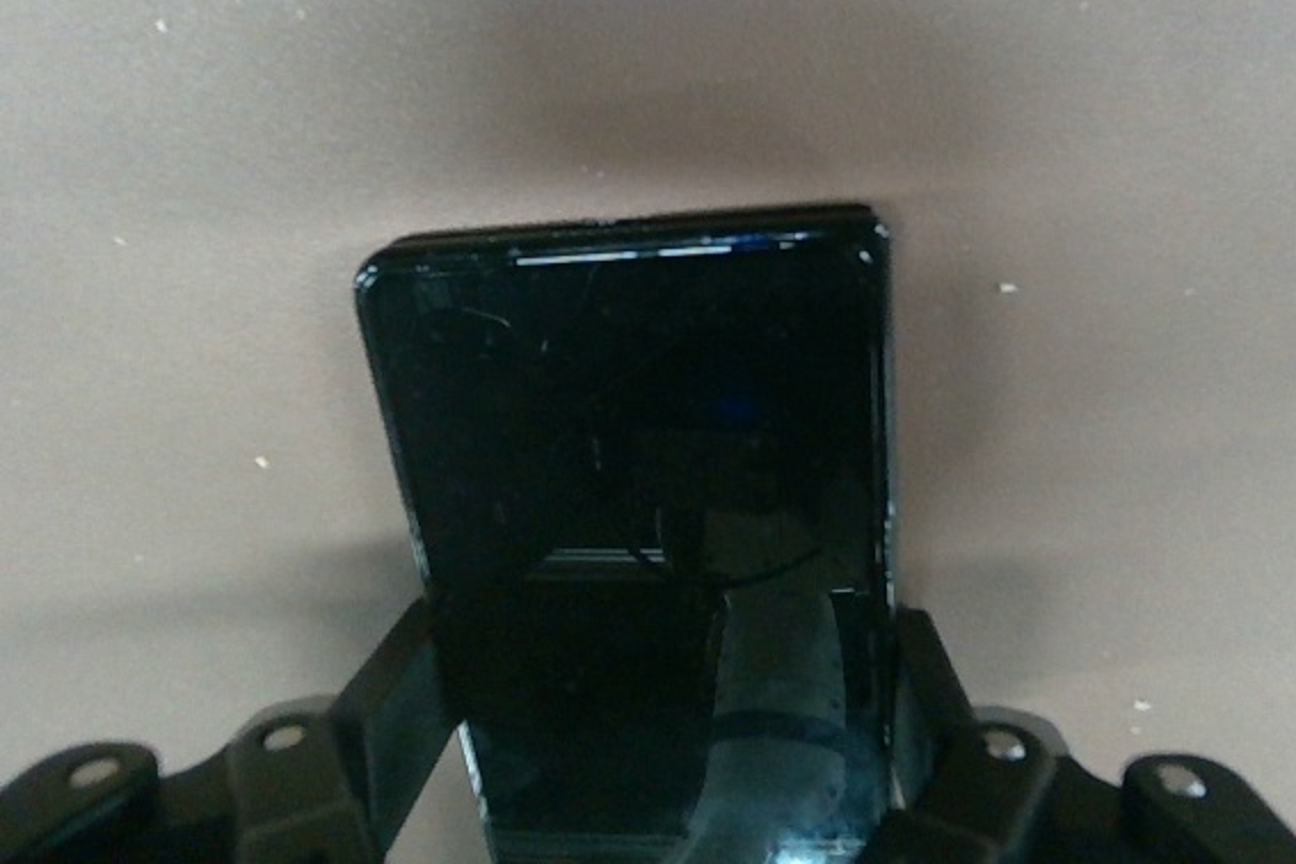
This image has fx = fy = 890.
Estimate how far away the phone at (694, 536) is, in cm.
13.1
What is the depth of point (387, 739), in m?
0.12
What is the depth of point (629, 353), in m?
0.12
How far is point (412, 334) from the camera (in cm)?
11.9
